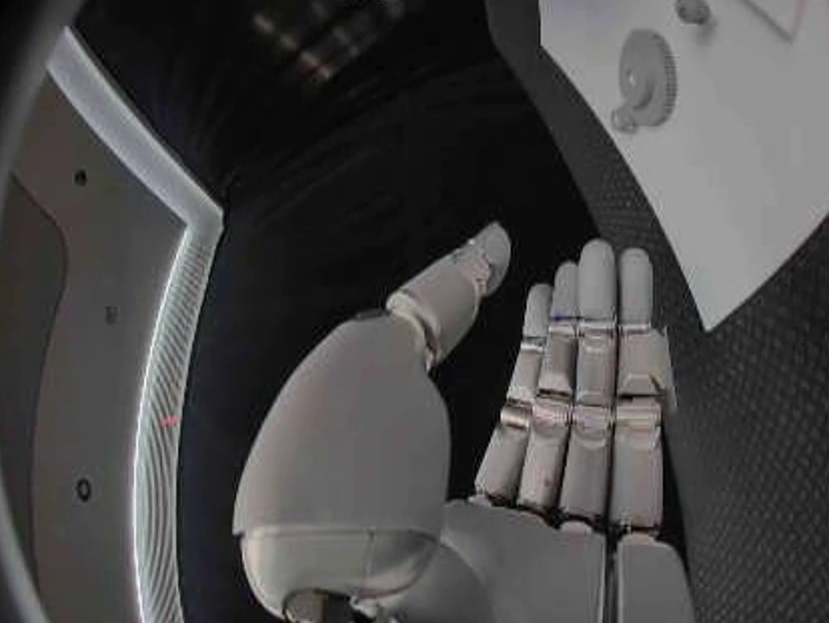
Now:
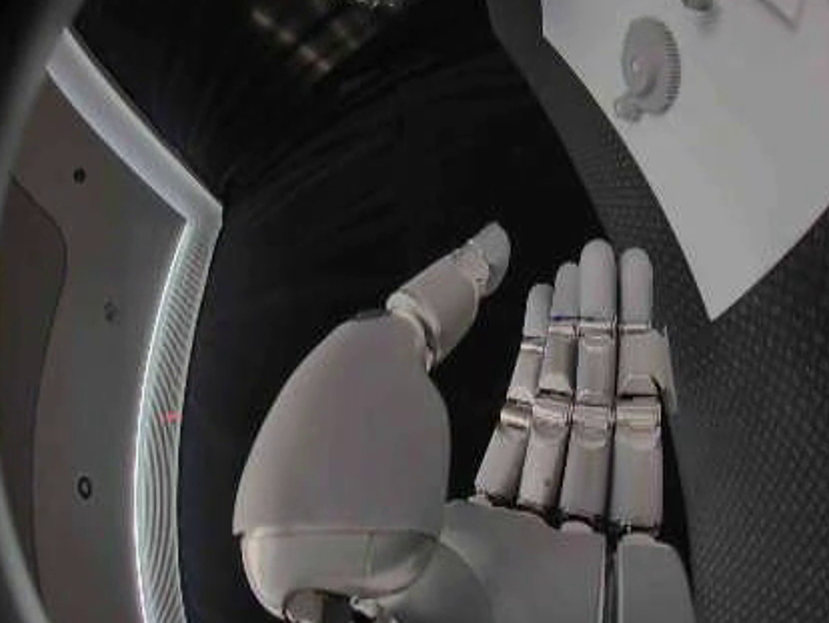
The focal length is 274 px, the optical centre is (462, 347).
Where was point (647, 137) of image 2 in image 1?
[644, 148]
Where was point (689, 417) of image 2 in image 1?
[686, 424]
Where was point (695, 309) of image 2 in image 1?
[691, 320]
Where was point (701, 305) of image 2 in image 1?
[697, 316]
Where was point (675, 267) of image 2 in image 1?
[671, 277]
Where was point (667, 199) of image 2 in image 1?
[663, 210]
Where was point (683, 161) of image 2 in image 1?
[679, 172]
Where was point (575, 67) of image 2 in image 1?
[573, 77]
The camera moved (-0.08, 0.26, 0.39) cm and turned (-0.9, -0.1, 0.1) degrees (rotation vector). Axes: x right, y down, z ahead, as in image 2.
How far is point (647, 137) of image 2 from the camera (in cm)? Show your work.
Same point in image 1: (644, 148)
Lens distortion: too large to triangulate
Depth ≈ 17.1 cm
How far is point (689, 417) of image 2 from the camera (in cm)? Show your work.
Same point in image 1: (686, 424)
Lens distortion: too large to triangulate
Depth ≈ 20.1 cm
